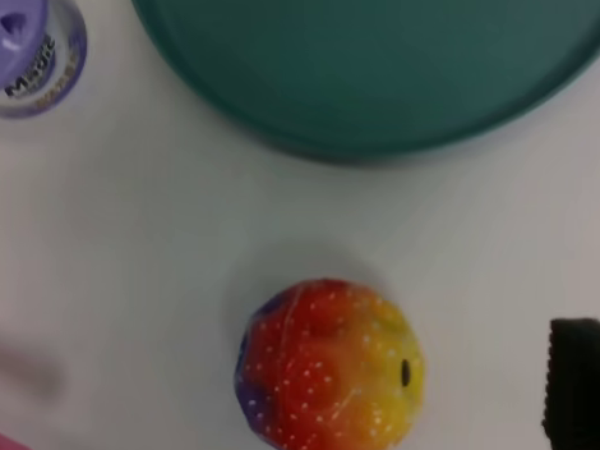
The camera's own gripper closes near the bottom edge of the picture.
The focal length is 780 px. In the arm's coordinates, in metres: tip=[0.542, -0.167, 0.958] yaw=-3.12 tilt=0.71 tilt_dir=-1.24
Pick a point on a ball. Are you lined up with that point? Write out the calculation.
Ball: pixel (331, 372)
Going straight down, the gripper lands at: (387, 446)
Offset right in the image ≈ -0.016 m
Offset up in the image ≈ 0.023 m
Image right, in the arm's axes = (cos(yaw), sin(yaw)) = (cos(-3.12), sin(-3.12)) = (-1.000, -0.022)
Image up, in the arm's axes = (-sin(yaw), cos(yaw)) = (0.022, -1.000)
Move = offset right × image right + offset up × image up = -0.016 × (-1.000, -0.022) + 0.023 × (0.022, -1.000) = (0.017, -0.023) m
New position = tip + move = (0.542, -0.167) + (0.017, -0.023) = (0.559, -0.190) m
Length of the move = √(0.017² + (-0.023)²) = 0.029 m
Lined up (within 0.02 m)? 0.029 ≥ 0.02, so no
